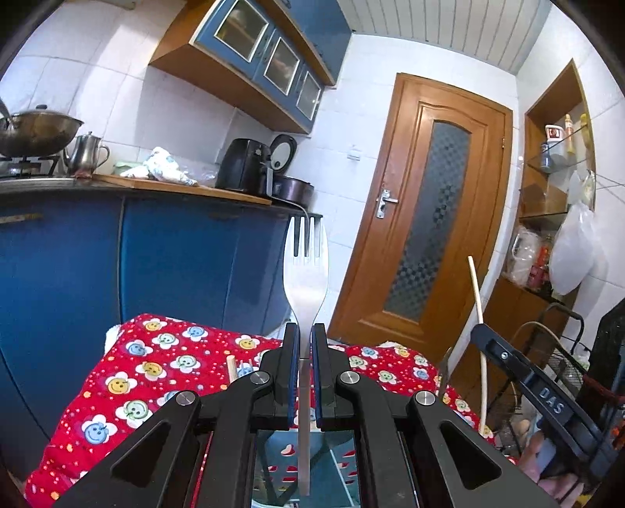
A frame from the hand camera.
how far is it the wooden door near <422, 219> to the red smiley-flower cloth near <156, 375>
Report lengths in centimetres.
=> 143.2 cm
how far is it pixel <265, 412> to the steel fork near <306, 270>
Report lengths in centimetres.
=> 8.6 cm
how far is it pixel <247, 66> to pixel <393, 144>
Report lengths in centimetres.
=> 95.9 cm
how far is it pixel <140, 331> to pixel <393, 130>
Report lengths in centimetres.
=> 157.1 cm
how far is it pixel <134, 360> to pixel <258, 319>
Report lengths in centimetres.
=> 102.5 cm
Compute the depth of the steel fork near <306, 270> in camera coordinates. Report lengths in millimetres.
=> 140 mm
